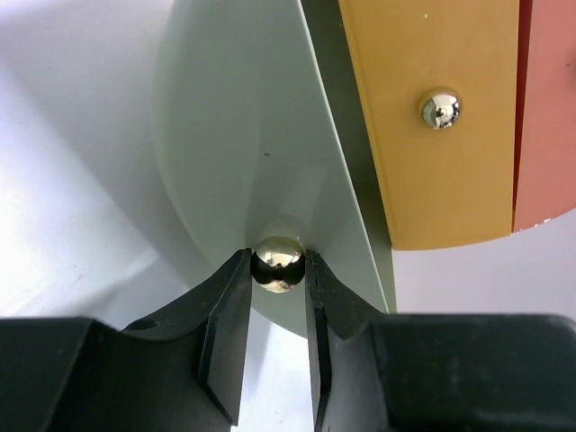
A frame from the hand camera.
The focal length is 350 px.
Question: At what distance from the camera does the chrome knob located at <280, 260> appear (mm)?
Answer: 134 millimetres

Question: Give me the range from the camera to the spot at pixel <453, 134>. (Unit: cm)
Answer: 20.9 centimetres

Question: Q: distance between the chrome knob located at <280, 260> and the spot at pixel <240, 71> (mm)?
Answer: 68 millimetres

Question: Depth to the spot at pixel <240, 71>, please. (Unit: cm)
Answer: 10.4 centimetres

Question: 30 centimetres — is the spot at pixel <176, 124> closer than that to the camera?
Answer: Yes

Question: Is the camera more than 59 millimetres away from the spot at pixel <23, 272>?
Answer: Yes

